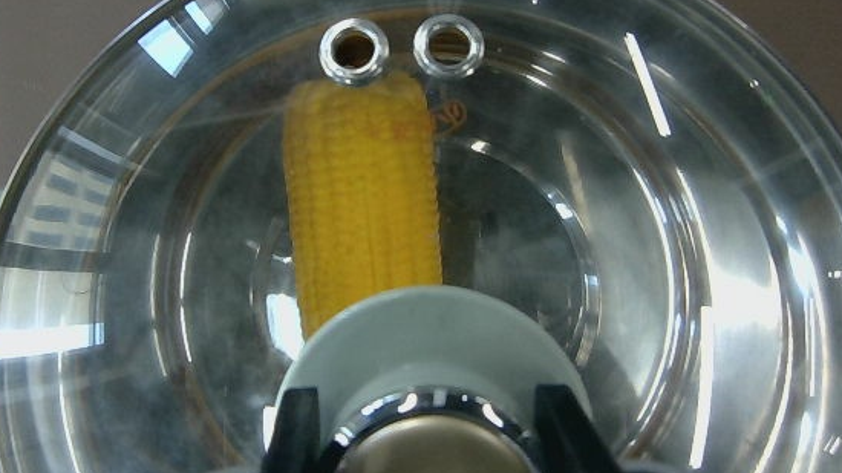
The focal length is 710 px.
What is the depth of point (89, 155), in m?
0.20
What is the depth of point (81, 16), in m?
0.32
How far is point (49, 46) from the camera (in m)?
0.32
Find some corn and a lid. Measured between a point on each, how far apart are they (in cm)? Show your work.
Corn: pixel (357, 141), depth ≈ 22.3 cm
Lid: pixel (646, 187), depth ≈ 24.1 cm
Difference in the image plane ≈ 9.9 cm
Depth difference = 24.1 − 22.3 = 1.8 cm
Distance = √(difference in the image plane² + depth difference²) = √(9.9² + 1.8²) = 10.1 cm
